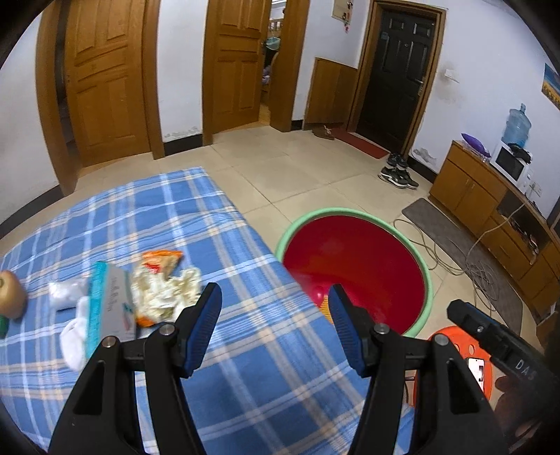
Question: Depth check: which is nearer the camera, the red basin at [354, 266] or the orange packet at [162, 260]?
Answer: The nearer one is the orange packet.

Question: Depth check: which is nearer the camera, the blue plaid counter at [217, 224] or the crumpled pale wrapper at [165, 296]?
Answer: The nearer one is the crumpled pale wrapper.

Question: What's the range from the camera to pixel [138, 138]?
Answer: That's 1456 mm.

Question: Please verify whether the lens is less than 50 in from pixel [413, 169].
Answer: no

